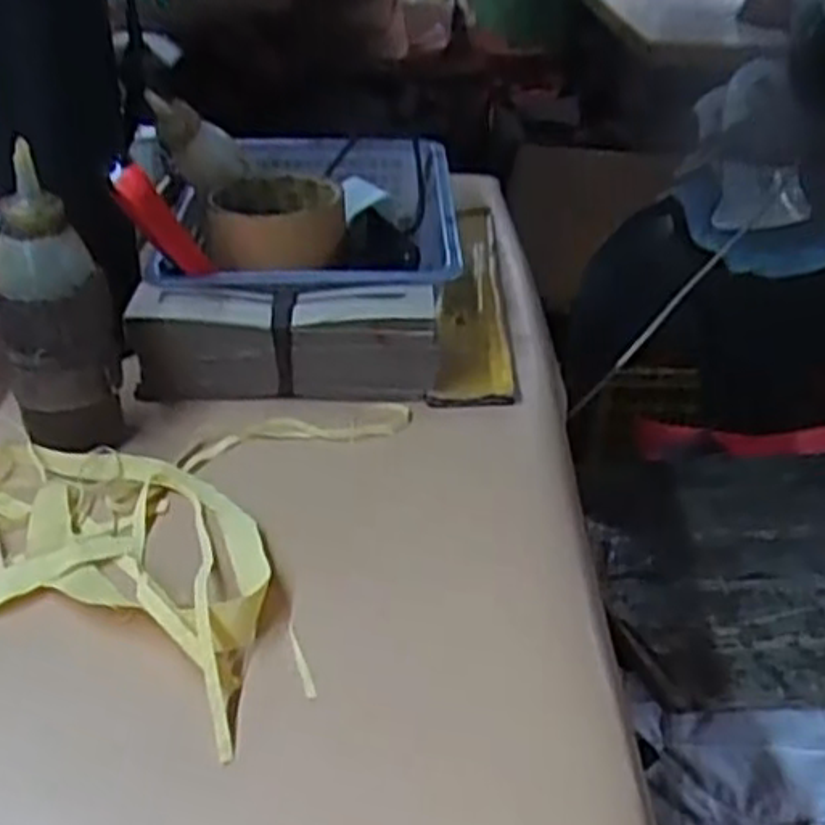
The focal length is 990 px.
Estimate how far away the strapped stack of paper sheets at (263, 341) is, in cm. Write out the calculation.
Endpoints: (127, 339), (437, 339)
Physical span ≈ 16.4 cm
Span in pixels = 437 − 127 = 310 px
Depth = focal length × physical span ÷ span in pixels = 990 × 16.4 ÷ 310 = 52.4 cm
